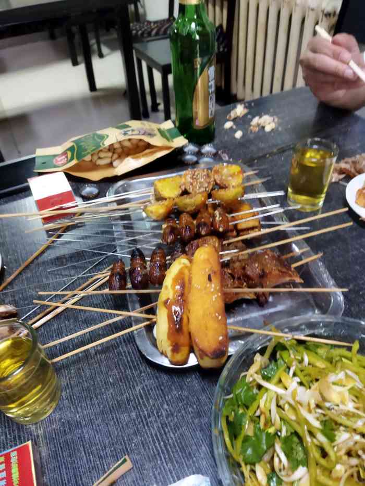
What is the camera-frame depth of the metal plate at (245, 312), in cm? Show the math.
Opposite edges: (133, 335), (327, 269)
Real size parallel to the image plane: about 26.8 cm
Apparent size = sqrt((327 - 133)^2 + (335 - 269)^2) = 205 px
Focal length: about 380 px
Depth = focal length * real size / apparent size = 380 * 26.8 / 205 = 49.7 cm
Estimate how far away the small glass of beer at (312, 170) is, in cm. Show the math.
Opposite edges: (319, 138), (300, 209)
Real size parallel to the image plane: about 10.3 cm
Apparent size = sqrt((319 - 300)^2 + (209 - 138)^2) = 73 px
Depth = focal length * real size / apparent size = 380 * 10.3 / 73 = 53.6 cm
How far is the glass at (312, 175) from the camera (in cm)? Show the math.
Opposite edges: (319, 138), (300, 209)
Real size parallel to the image plane: about 10.3 cm
Apparent size = sqrt((319 - 300)^2 + (209 - 138)^2) = 73 px
Depth = focal length * real size / apparent size = 380 * 10.3 / 73 = 53.6 cm
